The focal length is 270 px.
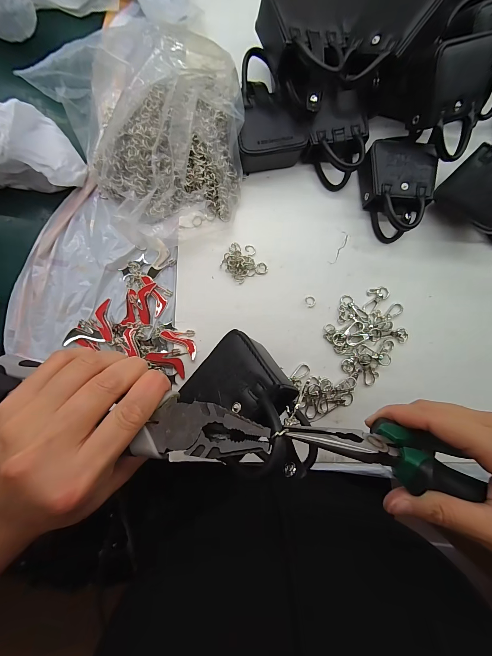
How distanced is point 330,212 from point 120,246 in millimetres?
244

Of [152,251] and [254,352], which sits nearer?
[254,352]

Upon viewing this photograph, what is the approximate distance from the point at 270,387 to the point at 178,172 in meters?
0.25

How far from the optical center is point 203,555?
1.008 ft

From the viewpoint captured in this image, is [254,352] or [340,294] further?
[340,294]

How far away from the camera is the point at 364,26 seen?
275 mm

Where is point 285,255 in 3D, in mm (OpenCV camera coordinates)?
(46, -84, 316)

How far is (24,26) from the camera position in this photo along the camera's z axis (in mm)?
291

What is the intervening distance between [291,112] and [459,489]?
35.2 centimetres

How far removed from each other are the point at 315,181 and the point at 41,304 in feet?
1.11

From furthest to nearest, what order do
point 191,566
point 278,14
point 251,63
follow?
1. point 191,566
2. point 251,63
3. point 278,14

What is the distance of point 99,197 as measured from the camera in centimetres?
30.1

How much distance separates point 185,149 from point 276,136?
97 mm

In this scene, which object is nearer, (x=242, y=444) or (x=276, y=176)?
(x=242, y=444)

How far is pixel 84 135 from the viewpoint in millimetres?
300

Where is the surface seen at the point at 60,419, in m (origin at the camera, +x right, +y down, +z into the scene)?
(-0.094, 0.046, 0.136)

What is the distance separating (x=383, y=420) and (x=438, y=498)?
4.8cm

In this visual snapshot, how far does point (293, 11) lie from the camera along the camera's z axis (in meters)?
0.24

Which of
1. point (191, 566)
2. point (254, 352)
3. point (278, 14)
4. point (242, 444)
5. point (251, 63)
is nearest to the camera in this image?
point (242, 444)

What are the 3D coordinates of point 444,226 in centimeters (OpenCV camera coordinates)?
(24.2, -12.4, 32.9)

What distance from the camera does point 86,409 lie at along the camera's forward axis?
14.1 centimetres

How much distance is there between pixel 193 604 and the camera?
28.0 centimetres

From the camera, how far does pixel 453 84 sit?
0.25 meters
